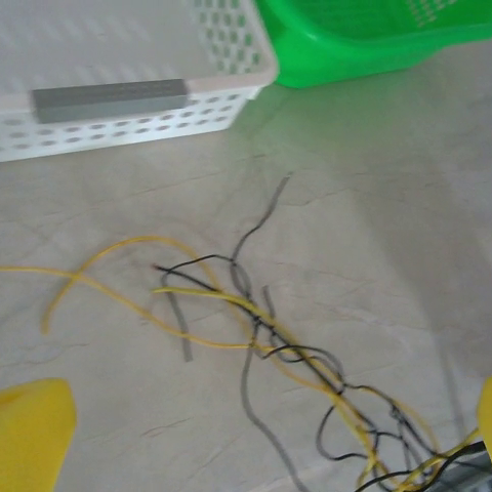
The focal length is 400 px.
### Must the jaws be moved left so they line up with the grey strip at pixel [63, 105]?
Yes

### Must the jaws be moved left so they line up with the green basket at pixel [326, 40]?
No

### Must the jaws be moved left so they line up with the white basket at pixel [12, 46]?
Yes

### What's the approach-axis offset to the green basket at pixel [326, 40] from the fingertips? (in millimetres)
~225 mm

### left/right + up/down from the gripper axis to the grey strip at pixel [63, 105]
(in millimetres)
Left 105 mm, then up 49 mm

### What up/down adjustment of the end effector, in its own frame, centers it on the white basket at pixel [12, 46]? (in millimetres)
Up 76 mm

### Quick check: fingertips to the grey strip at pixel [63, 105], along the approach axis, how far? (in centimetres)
~14.2 cm

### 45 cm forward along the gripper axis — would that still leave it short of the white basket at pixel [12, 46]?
No

